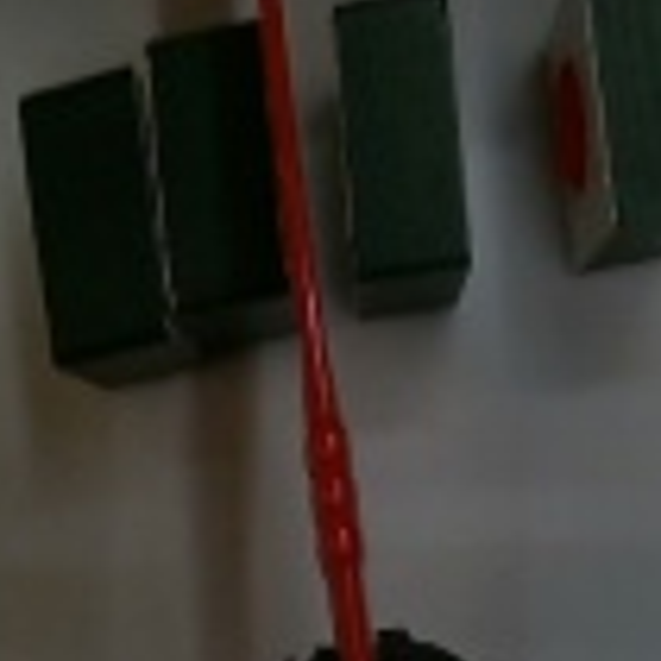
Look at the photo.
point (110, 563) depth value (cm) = 22.8
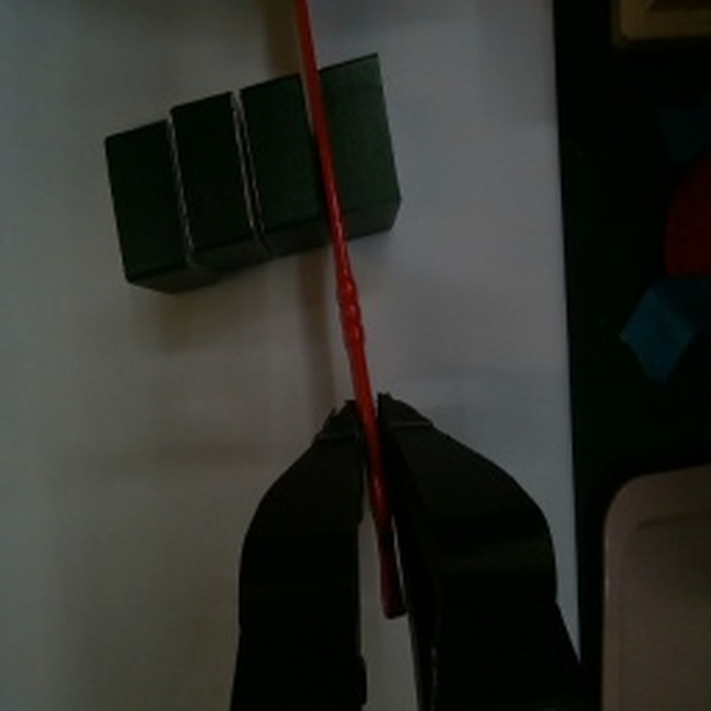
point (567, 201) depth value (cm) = 17.9
